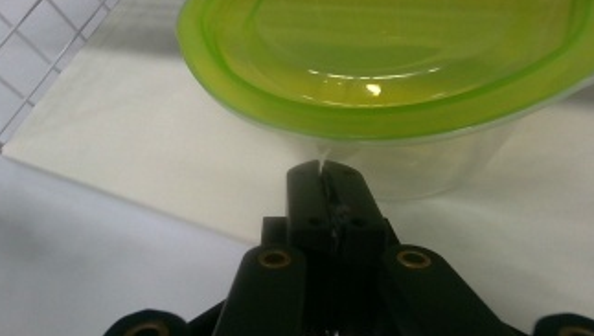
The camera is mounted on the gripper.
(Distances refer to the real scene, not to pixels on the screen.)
As the crow flies, point <238, 147> to point <92, 78> is 4.2 inches.
The camera is separated from point <238, 147> by 6.4 inches.
Measured point to point, point <41, 202> and point <243, 153> are 4.5 inches apart.
The scene depth at point <15, 303> is 6.5 inches.
The direct distance between point <15, 303> and point <331, 177> works out to 6.2 inches.
